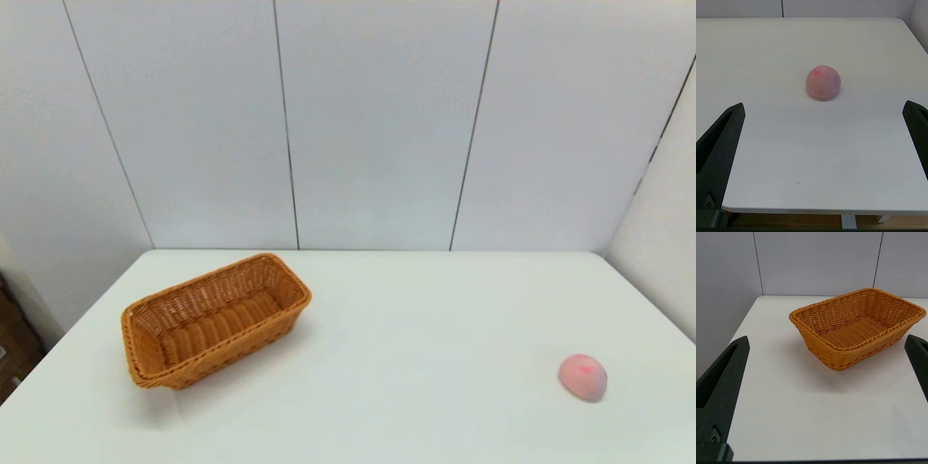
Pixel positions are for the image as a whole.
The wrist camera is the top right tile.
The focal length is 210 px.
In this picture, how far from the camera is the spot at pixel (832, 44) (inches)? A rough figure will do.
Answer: 20
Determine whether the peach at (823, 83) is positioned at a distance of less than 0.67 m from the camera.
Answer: yes
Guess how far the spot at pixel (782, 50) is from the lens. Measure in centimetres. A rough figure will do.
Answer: 49
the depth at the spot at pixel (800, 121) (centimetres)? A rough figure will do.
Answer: 33
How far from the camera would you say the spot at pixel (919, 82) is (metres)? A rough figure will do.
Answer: 0.41
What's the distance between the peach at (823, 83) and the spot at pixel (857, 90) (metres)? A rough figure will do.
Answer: 0.08
